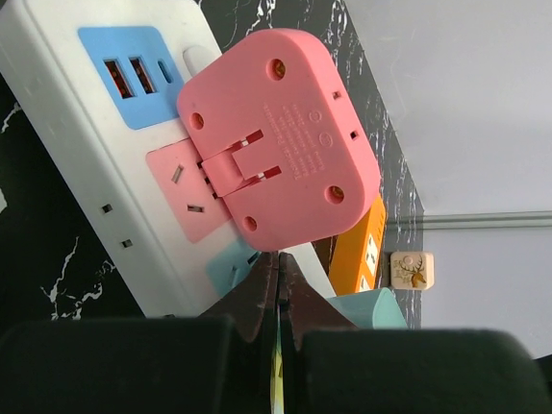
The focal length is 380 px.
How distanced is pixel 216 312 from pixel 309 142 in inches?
2.29

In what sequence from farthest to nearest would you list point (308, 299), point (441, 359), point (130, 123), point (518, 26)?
point (518, 26), point (130, 123), point (308, 299), point (441, 359)

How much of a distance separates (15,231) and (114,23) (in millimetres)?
77

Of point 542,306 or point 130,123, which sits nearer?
point 130,123

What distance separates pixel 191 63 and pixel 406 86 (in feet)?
1.59

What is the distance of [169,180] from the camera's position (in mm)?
126

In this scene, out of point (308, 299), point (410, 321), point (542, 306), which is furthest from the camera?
point (542, 306)

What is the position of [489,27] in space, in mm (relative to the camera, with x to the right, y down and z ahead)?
(256, -215, 442)

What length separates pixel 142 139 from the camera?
4.74 inches

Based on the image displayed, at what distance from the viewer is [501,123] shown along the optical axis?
1.927 feet

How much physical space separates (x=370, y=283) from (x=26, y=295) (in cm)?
30.3

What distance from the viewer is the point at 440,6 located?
1.414ft

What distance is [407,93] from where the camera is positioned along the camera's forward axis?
0.57m

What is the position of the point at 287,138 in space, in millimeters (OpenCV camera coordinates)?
(4, -21, 118)

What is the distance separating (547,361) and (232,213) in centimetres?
13.8

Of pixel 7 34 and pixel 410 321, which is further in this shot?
pixel 410 321

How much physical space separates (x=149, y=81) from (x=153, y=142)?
0.074ft

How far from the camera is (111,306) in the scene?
0.16 metres

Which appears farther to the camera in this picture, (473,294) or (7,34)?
(473,294)

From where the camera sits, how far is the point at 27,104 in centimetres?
11.6

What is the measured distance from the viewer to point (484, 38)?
458 millimetres

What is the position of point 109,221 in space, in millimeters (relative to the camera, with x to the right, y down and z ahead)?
(-54, 5, 121)

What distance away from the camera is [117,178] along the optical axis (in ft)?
0.37
